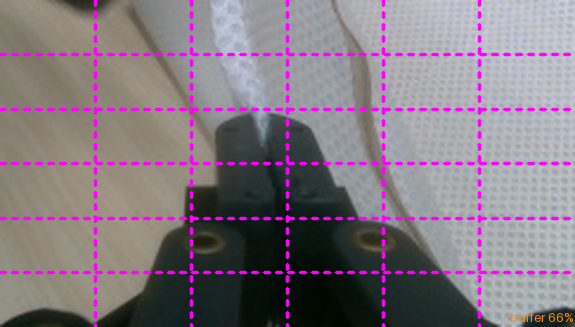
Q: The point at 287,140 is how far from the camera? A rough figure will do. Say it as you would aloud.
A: Ten centimetres
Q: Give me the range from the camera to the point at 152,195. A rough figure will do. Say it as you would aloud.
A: Twenty-four centimetres
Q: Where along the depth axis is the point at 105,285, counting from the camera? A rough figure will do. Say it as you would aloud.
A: Twenty-two centimetres
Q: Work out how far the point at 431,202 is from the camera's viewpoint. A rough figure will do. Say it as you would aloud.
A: Twenty-three centimetres
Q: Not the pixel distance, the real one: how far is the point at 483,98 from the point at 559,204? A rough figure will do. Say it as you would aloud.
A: Six centimetres
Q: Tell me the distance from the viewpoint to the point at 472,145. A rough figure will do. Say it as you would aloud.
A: Twenty-four centimetres
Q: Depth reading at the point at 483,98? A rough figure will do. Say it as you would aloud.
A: Twenty-five centimetres
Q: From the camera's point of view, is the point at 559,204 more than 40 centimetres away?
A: No
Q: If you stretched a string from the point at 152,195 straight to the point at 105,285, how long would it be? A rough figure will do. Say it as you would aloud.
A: Five centimetres
